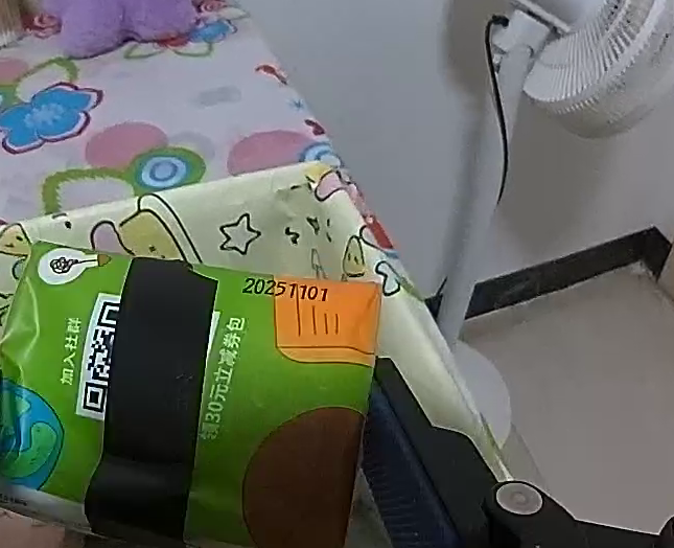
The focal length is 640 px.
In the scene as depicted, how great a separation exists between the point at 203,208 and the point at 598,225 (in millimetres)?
1156

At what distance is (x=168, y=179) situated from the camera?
361mm

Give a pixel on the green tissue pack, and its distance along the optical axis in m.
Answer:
[183,401], 0.105 m

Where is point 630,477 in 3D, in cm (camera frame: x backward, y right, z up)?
(-100.9, 52.9, -35.5)

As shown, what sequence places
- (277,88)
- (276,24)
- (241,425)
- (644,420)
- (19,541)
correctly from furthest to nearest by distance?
(644,420)
(276,24)
(277,88)
(19,541)
(241,425)

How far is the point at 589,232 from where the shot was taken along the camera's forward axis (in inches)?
47.65

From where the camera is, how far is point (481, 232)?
85.0cm

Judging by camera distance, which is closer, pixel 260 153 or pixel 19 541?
pixel 19 541

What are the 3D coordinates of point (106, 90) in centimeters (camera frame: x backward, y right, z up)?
(-44.0, -16.8, 13.6)

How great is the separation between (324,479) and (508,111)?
645 millimetres

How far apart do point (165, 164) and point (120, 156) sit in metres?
0.03

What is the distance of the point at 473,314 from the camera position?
4.131 feet

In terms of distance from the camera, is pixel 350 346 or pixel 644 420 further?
pixel 644 420

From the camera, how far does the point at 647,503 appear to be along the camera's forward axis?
97.2 cm

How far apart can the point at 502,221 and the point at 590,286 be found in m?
0.37

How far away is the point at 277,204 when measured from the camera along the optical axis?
207mm

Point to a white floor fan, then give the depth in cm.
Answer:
[590, 3], 57.1 cm

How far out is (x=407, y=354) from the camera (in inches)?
6.24

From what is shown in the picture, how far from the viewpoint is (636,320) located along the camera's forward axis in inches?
49.26
